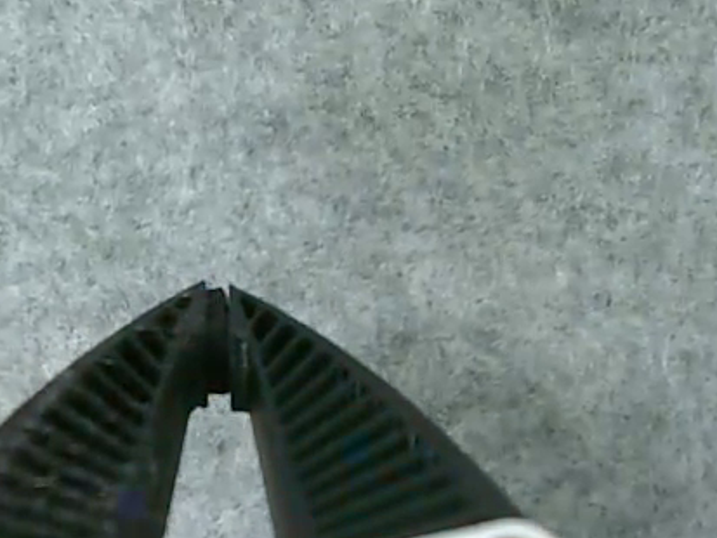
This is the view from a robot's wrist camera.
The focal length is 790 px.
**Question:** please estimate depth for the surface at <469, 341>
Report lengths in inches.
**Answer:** about 7.0 in

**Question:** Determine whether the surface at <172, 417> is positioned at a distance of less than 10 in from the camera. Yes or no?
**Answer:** yes

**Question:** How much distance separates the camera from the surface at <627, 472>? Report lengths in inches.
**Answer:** about 7.3 in

